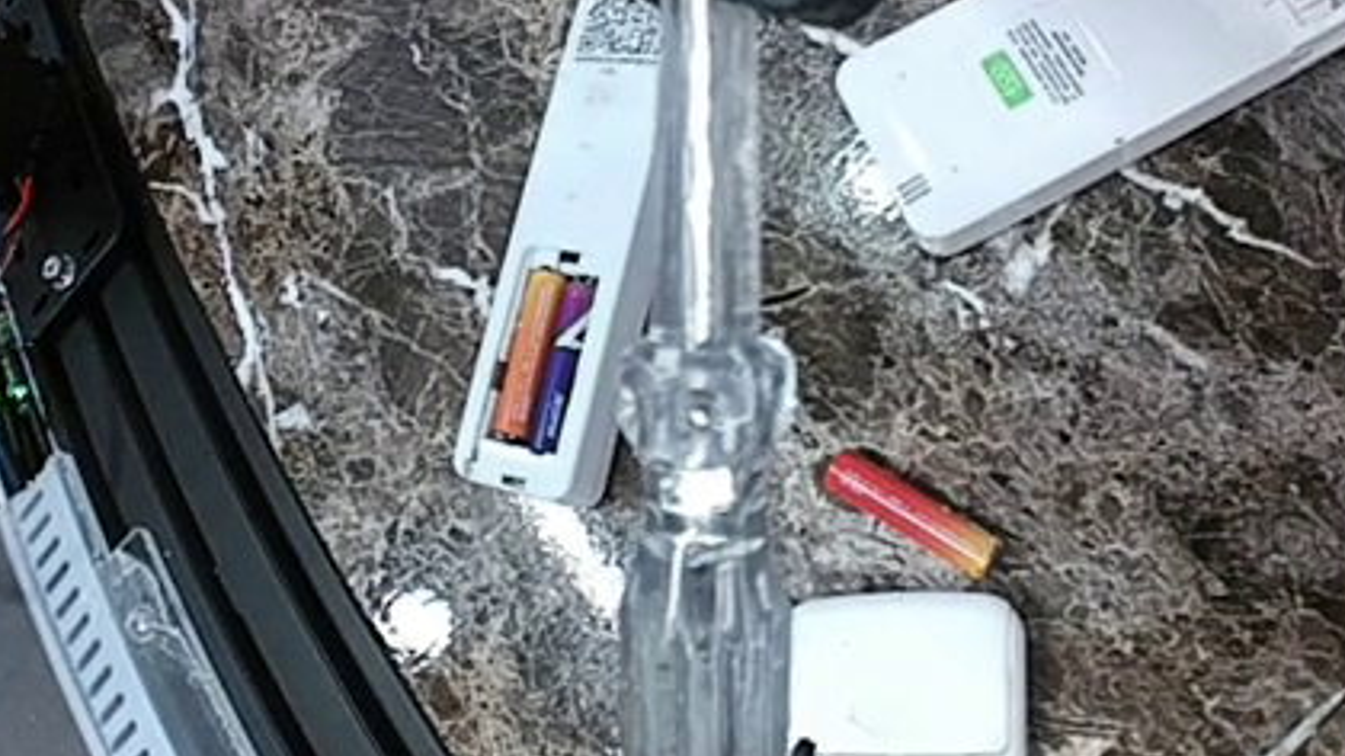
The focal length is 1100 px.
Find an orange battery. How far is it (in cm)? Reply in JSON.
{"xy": [539, 321], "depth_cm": 27.3}
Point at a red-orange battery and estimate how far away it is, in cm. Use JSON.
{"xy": [859, 482], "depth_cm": 24.3}
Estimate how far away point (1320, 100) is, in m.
0.236
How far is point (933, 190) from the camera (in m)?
0.248
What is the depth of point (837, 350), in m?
0.263
